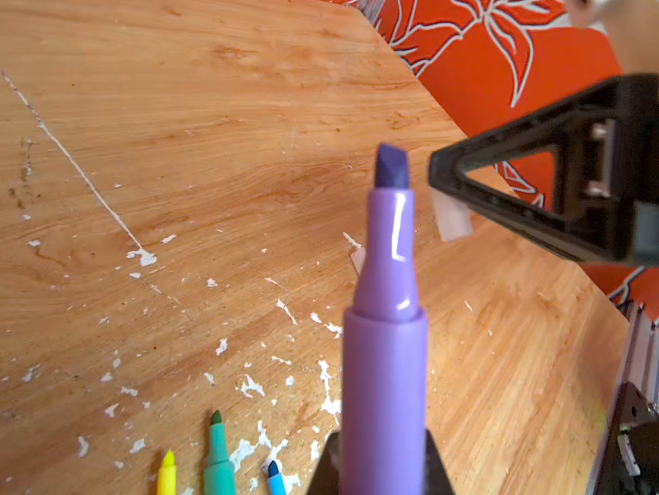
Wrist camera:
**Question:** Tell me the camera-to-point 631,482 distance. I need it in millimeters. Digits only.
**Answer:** 328

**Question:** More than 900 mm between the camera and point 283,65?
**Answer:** No.

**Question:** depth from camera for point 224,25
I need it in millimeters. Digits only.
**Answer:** 463

